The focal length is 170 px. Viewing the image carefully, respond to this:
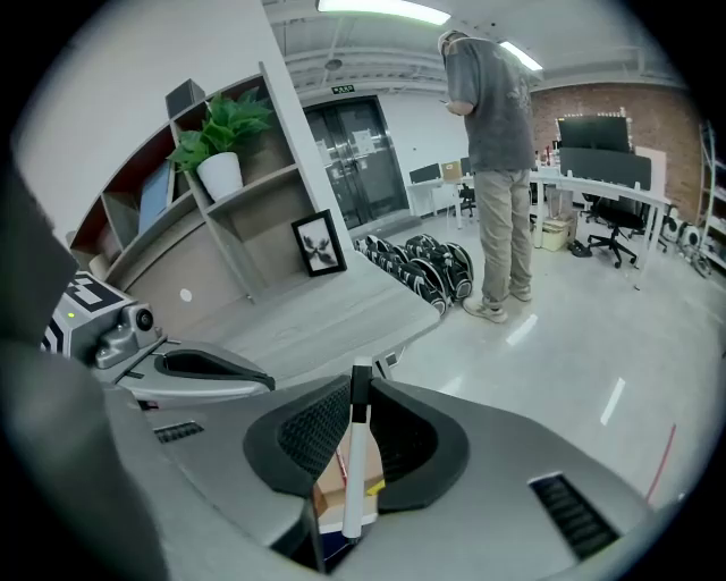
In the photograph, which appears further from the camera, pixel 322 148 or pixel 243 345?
pixel 322 148

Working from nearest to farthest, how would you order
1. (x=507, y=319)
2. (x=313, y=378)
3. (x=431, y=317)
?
(x=313, y=378) < (x=431, y=317) < (x=507, y=319)

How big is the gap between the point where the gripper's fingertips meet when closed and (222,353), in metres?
0.123

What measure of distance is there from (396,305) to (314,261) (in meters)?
0.274

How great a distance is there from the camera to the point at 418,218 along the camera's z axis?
3055 mm

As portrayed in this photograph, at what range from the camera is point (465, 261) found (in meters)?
1.029

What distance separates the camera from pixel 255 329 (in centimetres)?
31.7

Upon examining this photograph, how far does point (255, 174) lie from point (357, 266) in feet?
1.351

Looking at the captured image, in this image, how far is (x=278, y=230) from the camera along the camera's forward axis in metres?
0.489

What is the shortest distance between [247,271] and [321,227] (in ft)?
0.818

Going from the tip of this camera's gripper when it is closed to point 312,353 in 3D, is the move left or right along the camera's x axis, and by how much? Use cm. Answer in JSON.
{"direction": "left", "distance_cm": 6.2}

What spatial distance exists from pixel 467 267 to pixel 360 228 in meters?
2.449

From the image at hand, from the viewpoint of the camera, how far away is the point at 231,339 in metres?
0.312

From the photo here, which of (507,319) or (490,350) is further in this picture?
(507,319)

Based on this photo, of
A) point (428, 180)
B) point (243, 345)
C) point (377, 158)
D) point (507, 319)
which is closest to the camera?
point (243, 345)

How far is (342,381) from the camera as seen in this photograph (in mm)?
99

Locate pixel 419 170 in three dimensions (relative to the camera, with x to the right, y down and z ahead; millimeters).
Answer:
(933, -1992, 2462)

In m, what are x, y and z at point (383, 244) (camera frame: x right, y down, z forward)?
(0.186, -0.407, 1.510)

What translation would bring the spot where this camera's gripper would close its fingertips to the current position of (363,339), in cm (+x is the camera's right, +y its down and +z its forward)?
(0.7, 1.1, 10.6)

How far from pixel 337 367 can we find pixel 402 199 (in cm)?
360.5

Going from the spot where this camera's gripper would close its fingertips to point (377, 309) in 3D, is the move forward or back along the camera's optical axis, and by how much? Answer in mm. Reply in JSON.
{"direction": "forward", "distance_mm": 150}

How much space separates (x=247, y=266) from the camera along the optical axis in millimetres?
443

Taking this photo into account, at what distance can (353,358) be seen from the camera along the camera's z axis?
0.635 feet

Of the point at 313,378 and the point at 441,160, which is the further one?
the point at 441,160

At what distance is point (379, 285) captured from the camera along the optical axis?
312 millimetres

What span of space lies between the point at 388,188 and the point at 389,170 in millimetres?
351

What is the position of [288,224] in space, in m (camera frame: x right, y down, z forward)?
(-0.233, -0.205, 0.491)
